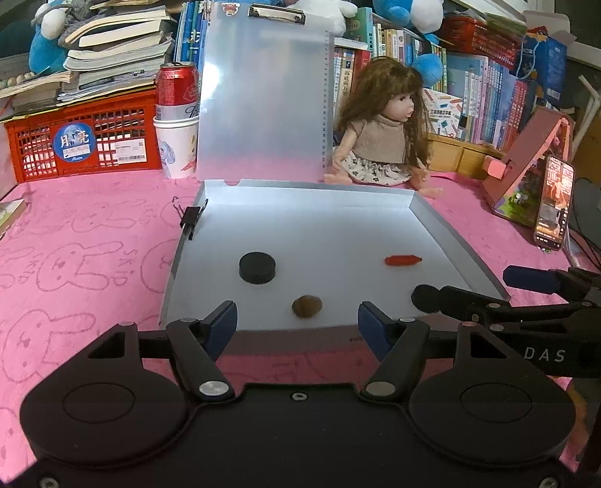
[request] Which of pixel (507, 294) and pixel (343, 72) is the camera farther from?
[reply] pixel (343, 72)
[request] How far is pixel (196, 324) from where the picture was taken, in inches?
[reply] 3.9 inches
[request] Which is the far one, pixel (489, 63) or pixel (82, 159)?
[reply] pixel (489, 63)
[request] Checking: how far is pixel (365, 92) from my camera right now, in inches?
[reply] 16.1 inches
[request] Estimate the true distance between pixel (82, 159) and pixel (489, 63). (Unit: inches)
[reply] 36.7 inches
[request] What depth would a depth sensor at the camera report for pixel (112, 83), in inches?
[reply] 13.0 inches
